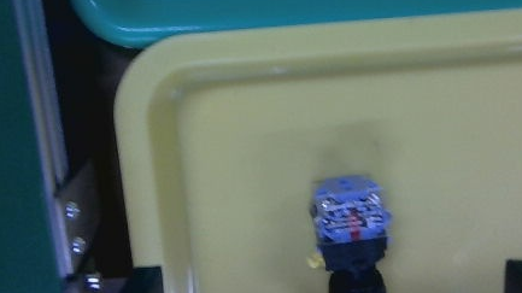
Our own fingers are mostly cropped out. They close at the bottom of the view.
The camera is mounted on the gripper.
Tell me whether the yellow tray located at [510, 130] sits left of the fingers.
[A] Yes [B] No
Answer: B
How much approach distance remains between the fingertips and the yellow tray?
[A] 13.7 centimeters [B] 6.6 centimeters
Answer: A
